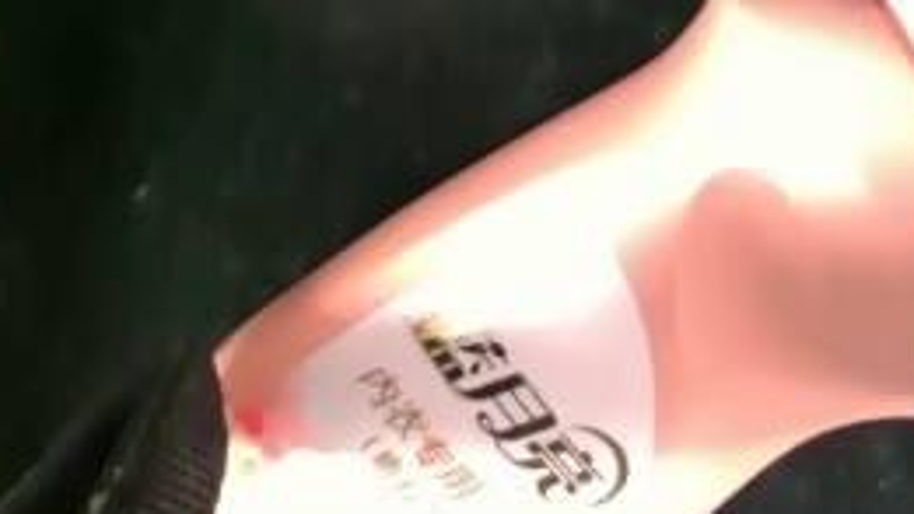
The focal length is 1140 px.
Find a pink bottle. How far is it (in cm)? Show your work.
Pixel: (684, 288)
Edges: (585, 101), (820, 432)
Span in pixels = √((820 − 585)² + (432 − 101)²) = 406 px
Actual span ≈ 4.3 cm
Distance from the camera = focal length × actual span / span in pixels = 1140 × 4.3 / 406 = 12.1 cm
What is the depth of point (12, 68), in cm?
14.3
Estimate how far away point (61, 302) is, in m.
0.156
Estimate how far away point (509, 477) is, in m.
0.123
